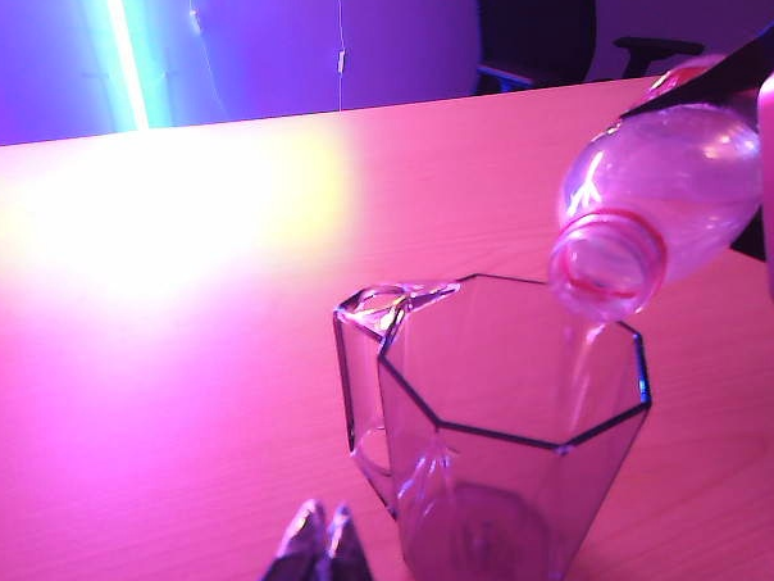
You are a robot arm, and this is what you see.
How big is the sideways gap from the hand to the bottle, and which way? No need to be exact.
0.09 meters to the right
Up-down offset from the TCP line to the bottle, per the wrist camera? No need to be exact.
0.02 meters up
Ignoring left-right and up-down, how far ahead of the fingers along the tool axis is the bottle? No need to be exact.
0.11 meters
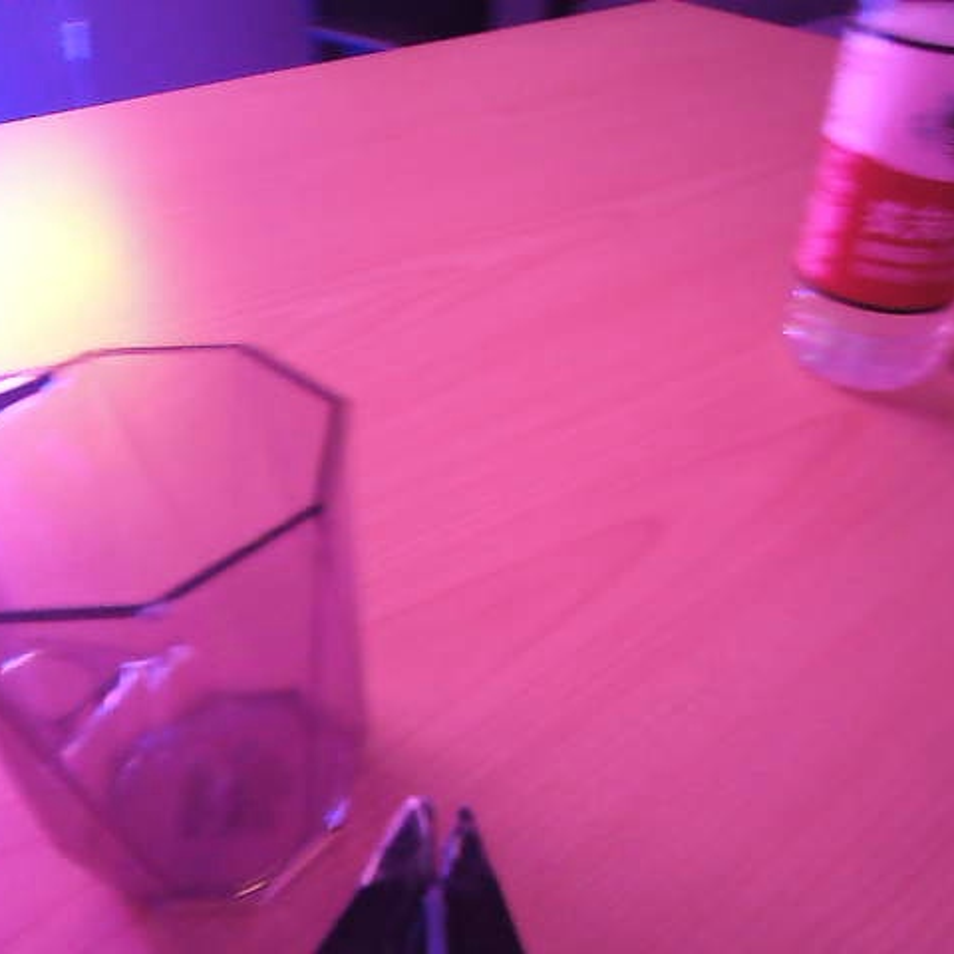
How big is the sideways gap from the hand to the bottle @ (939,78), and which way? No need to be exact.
0.14 meters to the right
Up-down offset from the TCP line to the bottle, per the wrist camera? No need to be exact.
0.05 meters up
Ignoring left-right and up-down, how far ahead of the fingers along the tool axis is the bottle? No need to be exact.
0.25 meters
